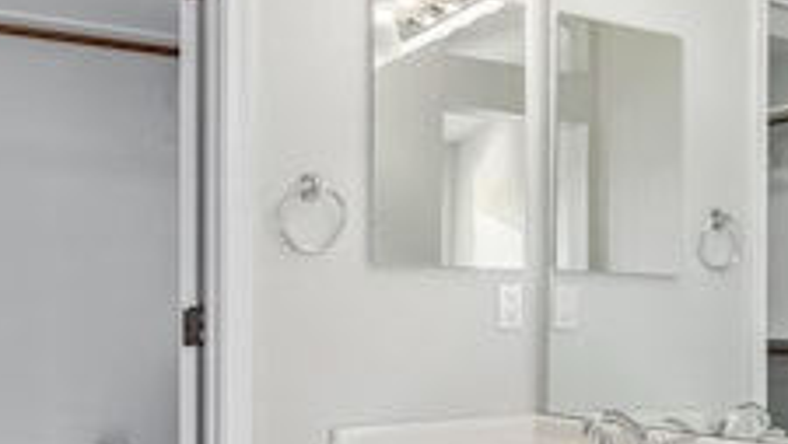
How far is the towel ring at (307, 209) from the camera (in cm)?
228.1
